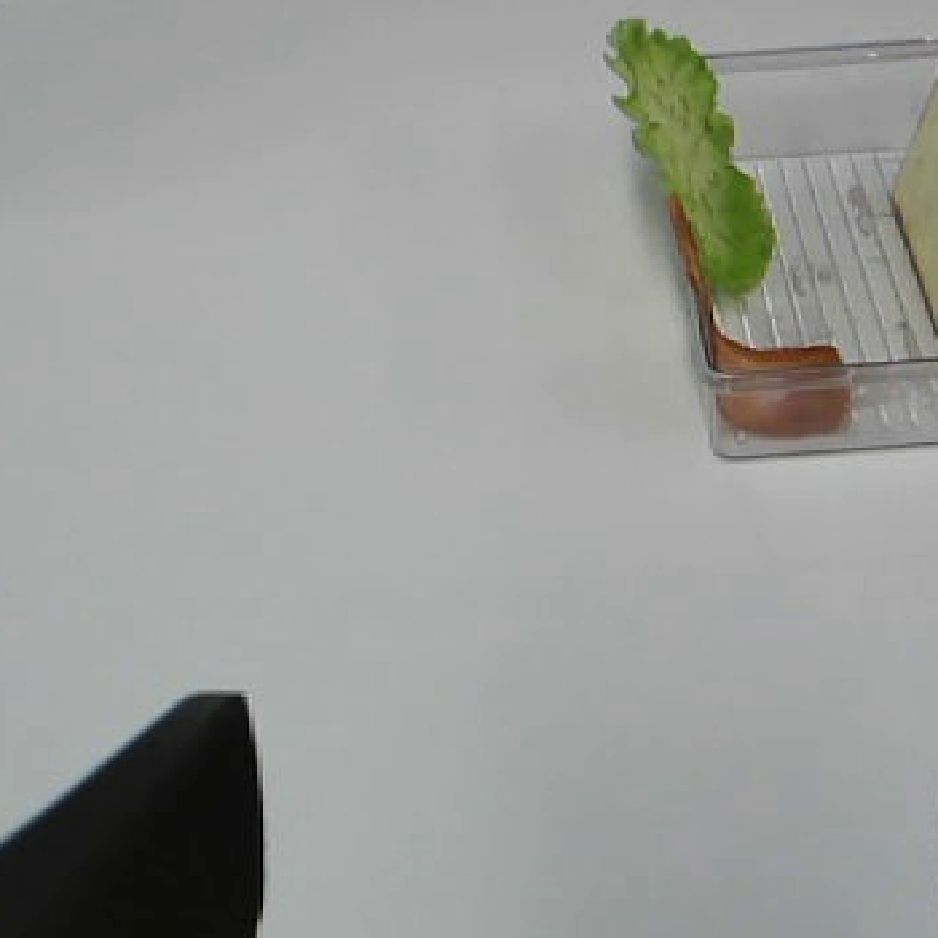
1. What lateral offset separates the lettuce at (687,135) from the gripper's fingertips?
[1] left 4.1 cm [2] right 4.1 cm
2
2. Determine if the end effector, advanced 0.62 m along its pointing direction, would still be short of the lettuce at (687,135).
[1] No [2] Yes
1
